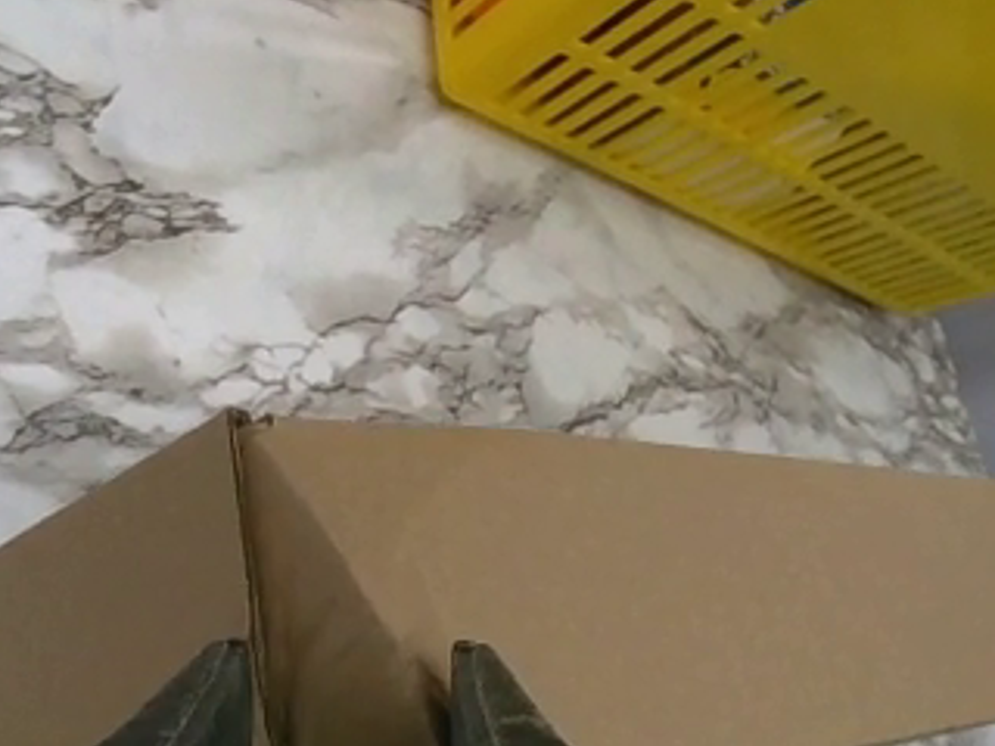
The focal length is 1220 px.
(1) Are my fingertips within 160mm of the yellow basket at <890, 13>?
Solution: No
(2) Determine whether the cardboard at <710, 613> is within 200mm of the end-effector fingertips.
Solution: Yes
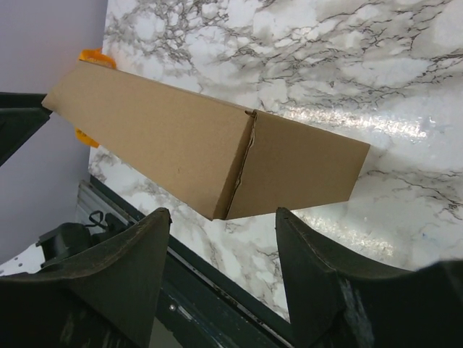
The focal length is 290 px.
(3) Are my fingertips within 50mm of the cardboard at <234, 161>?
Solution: Yes
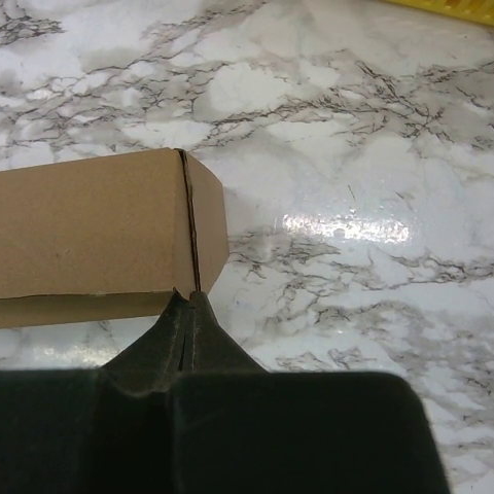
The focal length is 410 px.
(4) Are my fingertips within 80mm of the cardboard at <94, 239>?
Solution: Yes
